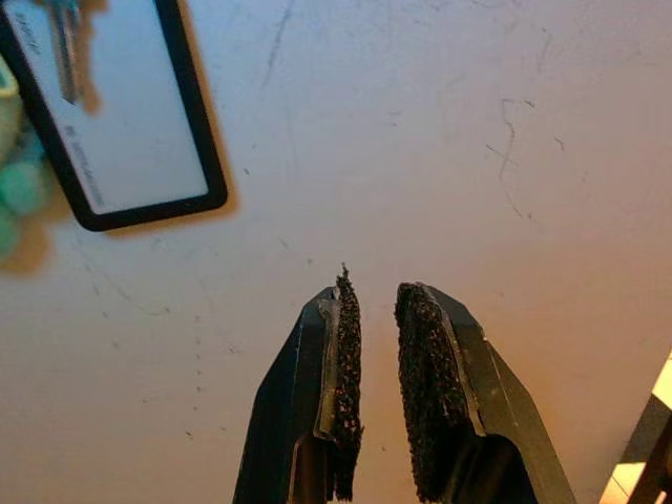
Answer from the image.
Query: What depth would a depth sensor at the camera report for the point at (311,166)?
1) 13.0 centimetres
2) 29.8 centimetres
3) 8.6 centimetres
4) 19.7 centimetres
Result: 4
Query: Can you estimate how far the point at (311,166) is from the point at (642,114)?
1) 11.1 centimetres
2) 16.1 centimetres
Result: 2
Query: If I'm looking through this camera, how far away is the point at (435,204)?
1) 4.5 centimetres
2) 46.2 centimetres
3) 21.2 centimetres
4) 9.7 centimetres
Result: 3
Query: Length of the straight line joining the point at (435,204) and the point at (173,243)?
1) 8.7 centimetres
2) 12.9 centimetres
Result: 2
Query: Estimate the distance from the camera to the point at (642,114).
1) 20.4 centimetres
2) 11.6 centimetres
3) 35.6 centimetres
Result: 1
Query: How far away from the viewer does the point at (626,234) sit?
1) 23.1 centimetres
2) 36.2 centimetres
Result: 1
